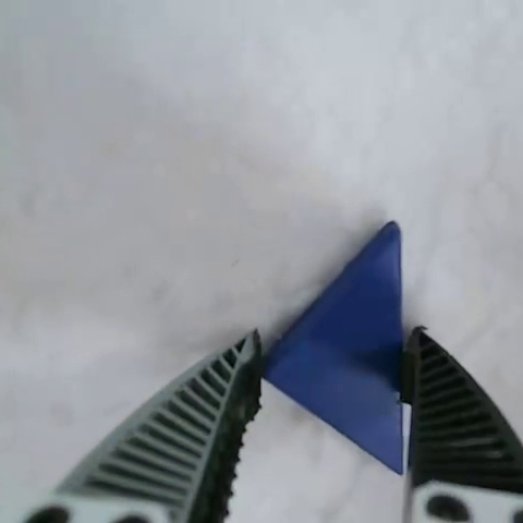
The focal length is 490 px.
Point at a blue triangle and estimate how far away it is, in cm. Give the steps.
Position in the image: (336, 362)
Endpoints: (271, 348), (401, 348)
Apparent span = 401 − 271 = 130 px
Physical span ≈ 3.0 cm
Distance = focal length × physical span / apparent span = 490 × 3.0 / 130 = 11.3 cm
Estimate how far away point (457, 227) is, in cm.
11.1
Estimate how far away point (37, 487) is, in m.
0.13
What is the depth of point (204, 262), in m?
0.11
